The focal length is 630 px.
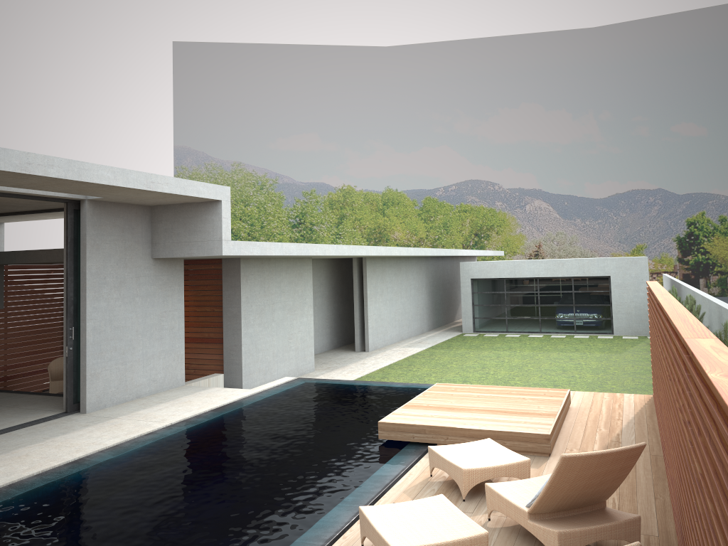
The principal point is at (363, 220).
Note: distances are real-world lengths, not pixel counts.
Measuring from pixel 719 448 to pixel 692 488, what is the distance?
5.13 feet

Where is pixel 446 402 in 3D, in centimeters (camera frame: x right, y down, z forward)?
(112, 246, 846)

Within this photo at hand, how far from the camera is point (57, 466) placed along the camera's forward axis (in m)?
6.98

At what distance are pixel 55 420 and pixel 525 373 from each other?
1039 cm

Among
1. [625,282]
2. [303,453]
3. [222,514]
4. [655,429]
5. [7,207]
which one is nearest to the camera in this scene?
[222,514]

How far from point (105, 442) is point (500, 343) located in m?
15.4

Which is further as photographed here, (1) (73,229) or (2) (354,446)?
(1) (73,229)

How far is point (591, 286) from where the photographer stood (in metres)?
23.1

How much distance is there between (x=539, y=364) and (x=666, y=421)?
11.5m

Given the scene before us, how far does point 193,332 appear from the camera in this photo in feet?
46.7

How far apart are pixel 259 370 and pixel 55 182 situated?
290 inches

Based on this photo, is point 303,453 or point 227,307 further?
point 227,307

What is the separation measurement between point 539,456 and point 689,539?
3.38 m

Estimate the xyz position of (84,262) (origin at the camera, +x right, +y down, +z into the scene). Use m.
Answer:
(-4.30, 0.65, 9.69)

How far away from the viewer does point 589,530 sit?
4.34m

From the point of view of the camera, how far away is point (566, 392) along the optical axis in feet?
29.1

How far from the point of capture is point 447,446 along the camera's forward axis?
20.7 ft

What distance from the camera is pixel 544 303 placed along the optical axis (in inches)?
933

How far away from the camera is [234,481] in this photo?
249 inches

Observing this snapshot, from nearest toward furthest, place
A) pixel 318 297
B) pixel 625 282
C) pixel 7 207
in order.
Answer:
1. pixel 7 207
2. pixel 318 297
3. pixel 625 282

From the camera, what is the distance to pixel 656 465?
21.0ft

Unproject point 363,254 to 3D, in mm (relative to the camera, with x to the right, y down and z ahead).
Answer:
(-9, 878, 15945)
